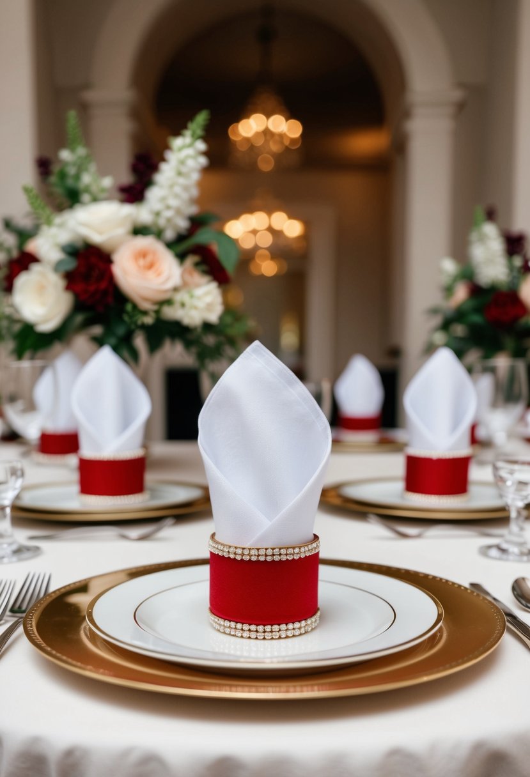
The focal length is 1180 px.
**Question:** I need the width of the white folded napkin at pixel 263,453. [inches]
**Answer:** 3.7 in

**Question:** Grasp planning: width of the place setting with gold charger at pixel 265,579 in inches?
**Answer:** 12.7 in

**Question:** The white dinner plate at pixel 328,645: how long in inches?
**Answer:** 9.7 in

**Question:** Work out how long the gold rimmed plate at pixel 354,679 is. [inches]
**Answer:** 12.1 in

